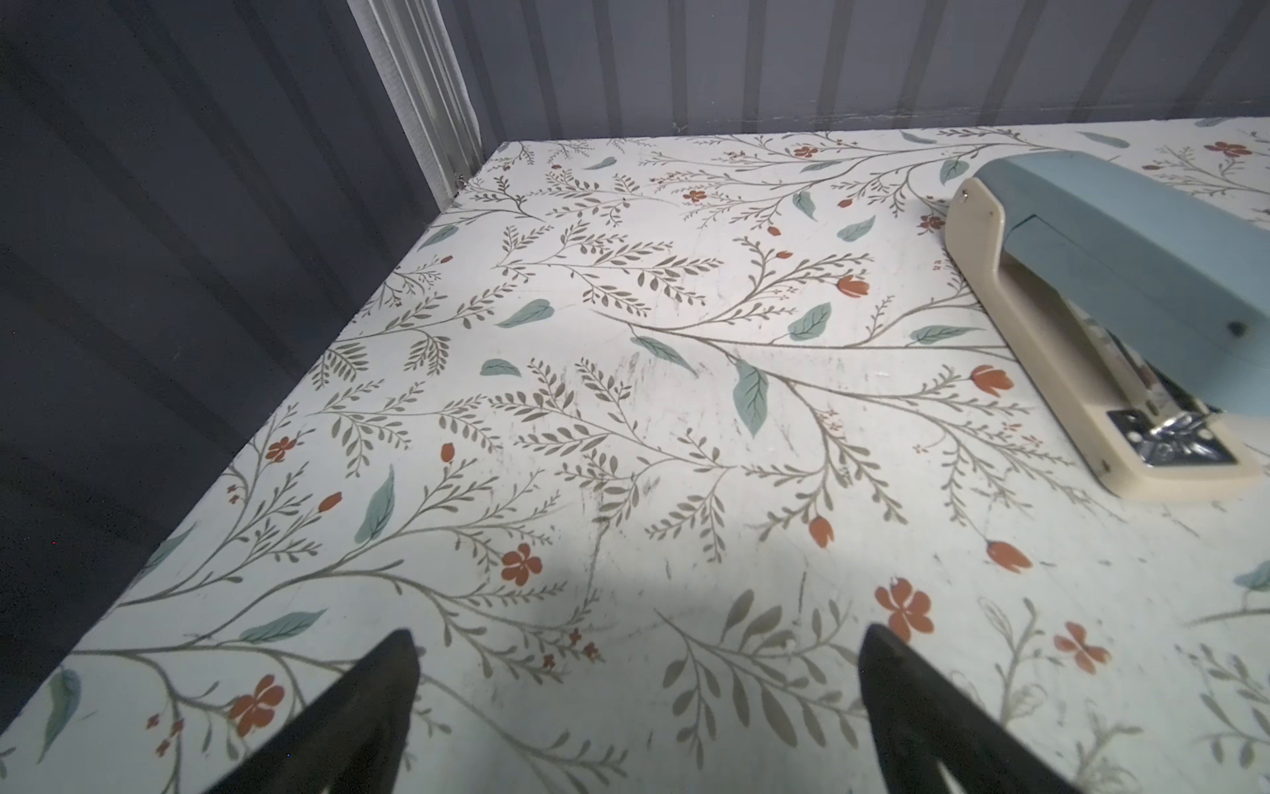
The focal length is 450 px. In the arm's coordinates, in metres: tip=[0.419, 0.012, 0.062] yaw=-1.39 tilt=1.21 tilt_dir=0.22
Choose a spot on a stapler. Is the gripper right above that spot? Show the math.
Stapler: at (1099, 290)
Where the gripper would land: (652, 697)
Error right in the picture ≈ 0.161 m
Error up in the picture ≈ 0.101 m
Picture right, in the arm's axes = (cos(yaw), sin(yaw)) = (cos(-1.39), sin(-1.39)) = (0.180, -0.984)
Picture up, in the arm's axes = (-sin(yaw), cos(yaw)) = (0.984, 0.180)
Move = error right × picture right + error up × picture up = 0.161 × (0.180, -0.984) + 0.101 × (0.984, 0.180) = (0.128, -0.140) m
Goal = tip + move = (0.419, 0.012) + (0.128, -0.140) = (0.547, -0.128) m
Length of the move = √(0.128² + (-0.140)²) = 0.190 m
Lined up (within 0.02 m)? 0.190 ≥ 0.02, so no
